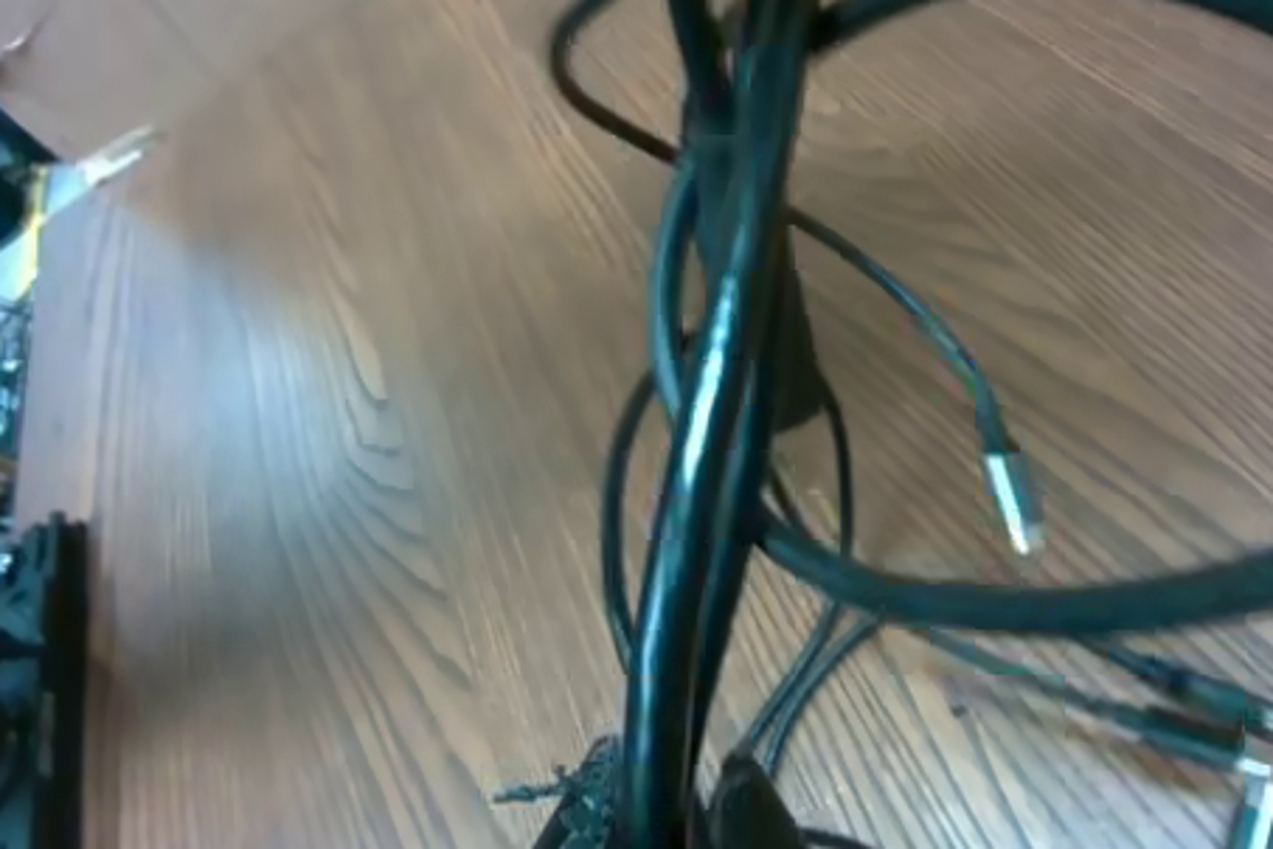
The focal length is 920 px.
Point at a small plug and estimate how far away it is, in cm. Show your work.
Position in the image: (1007, 470)
Opposite edges: (1001, 452), (1030, 552)
Span in the image = sqrt((1030 - 1001)**2 + (552 - 452)**2) = 104 px
Actual span ~ 3.9 cm
Depth = focal length * actual span / span in the image = 920 * 3.9 / 104 = 34.5 cm
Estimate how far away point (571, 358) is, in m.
0.45
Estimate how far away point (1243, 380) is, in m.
0.32
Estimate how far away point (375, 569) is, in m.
0.43
